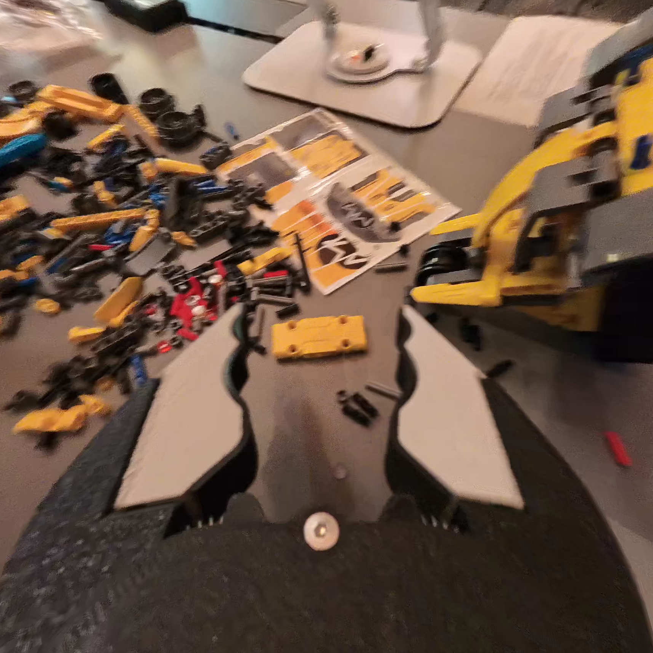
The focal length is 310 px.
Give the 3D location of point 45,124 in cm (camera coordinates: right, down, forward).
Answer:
(-27.4, -19.7, 31.2)

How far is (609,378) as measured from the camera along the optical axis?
0.563 feet

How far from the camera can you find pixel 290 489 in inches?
6.08

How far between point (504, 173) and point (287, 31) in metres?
0.351

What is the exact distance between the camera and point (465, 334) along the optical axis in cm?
18.8

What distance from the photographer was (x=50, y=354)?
0.200m

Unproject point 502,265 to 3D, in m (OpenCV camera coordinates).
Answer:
(0.091, -0.031, 0.159)

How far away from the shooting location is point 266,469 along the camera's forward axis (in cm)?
16.0

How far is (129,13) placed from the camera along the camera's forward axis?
0.433 m

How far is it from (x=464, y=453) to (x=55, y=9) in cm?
69.0

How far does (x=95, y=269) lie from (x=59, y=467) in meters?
0.134

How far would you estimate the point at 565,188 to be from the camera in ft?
0.344

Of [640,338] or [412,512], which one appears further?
[640,338]

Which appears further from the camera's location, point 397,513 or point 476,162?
point 476,162

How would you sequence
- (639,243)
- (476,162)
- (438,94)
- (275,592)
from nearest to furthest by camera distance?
(275,592), (639,243), (476,162), (438,94)

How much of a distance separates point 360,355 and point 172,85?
386 mm

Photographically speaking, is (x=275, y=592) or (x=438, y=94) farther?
(x=438, y=94)

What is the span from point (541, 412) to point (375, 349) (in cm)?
9.6

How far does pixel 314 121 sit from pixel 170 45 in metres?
0.262

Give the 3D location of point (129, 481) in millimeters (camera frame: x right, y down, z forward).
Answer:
(-40, 32, 63)

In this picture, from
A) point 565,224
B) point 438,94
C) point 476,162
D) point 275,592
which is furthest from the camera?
point 438,94

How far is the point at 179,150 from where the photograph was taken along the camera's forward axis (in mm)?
298

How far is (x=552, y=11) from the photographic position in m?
2.026
